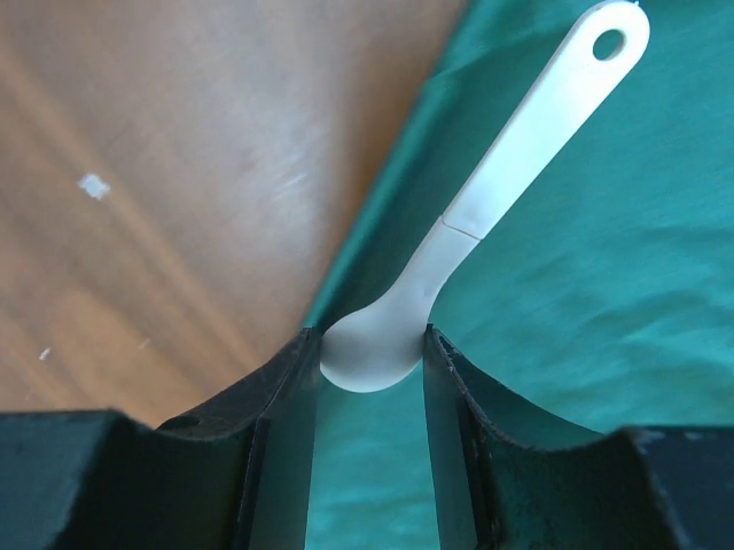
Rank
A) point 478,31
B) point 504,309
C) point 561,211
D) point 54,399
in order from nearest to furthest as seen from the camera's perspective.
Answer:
1. point 478,31
2. point 561,211
3. point 504,309
4. point 54,399

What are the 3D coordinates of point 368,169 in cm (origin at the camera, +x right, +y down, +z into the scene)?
(-0.2, -3.6, 14.3)

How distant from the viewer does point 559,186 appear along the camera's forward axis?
0.142m

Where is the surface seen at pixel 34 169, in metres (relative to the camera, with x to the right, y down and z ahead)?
(-0.113, -0.038, 0.148)

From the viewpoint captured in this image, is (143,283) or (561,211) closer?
(561,211)

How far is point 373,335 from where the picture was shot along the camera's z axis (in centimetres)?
13.8

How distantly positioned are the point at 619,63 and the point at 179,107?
11.8 cm

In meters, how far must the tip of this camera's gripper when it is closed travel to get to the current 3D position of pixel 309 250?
0.038

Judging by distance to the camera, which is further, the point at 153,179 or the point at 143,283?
the point at 143,283

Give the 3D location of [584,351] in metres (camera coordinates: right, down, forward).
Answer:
(0.081, 0.027, 0.175)

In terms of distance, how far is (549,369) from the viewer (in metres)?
0.180

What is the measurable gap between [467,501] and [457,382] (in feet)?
0.087

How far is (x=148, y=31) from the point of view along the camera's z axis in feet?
0.412

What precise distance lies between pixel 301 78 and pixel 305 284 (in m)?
0.070

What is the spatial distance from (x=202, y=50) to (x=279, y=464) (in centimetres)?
11.4

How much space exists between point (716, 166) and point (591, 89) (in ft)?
0.244

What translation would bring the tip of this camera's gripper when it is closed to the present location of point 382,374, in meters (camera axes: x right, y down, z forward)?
(0.003, 0.012, -0.004)

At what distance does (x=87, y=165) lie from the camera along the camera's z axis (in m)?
0.147

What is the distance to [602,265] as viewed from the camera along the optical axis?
0.155 meters

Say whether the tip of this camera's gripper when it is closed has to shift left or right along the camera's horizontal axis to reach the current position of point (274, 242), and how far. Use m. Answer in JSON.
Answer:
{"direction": "left", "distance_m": 0.034}

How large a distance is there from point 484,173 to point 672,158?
7.1 centimetres

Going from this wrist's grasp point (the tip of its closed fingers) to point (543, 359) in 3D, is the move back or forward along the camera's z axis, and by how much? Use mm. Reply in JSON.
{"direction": "forward", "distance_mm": 28}

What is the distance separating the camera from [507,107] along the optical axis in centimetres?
12.9

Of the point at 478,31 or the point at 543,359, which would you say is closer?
the point at 478,31

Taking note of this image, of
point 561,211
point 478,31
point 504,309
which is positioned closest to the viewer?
point 478,31

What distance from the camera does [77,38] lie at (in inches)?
5.01

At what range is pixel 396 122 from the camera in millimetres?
135
